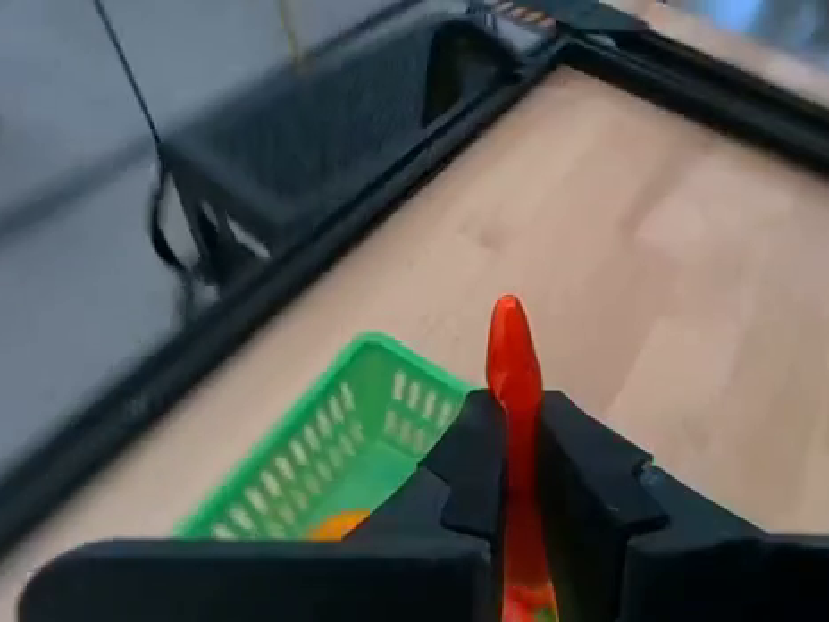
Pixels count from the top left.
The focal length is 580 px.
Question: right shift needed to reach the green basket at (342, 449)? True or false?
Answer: false

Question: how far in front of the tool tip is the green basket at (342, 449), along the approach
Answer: about 10.4 cm

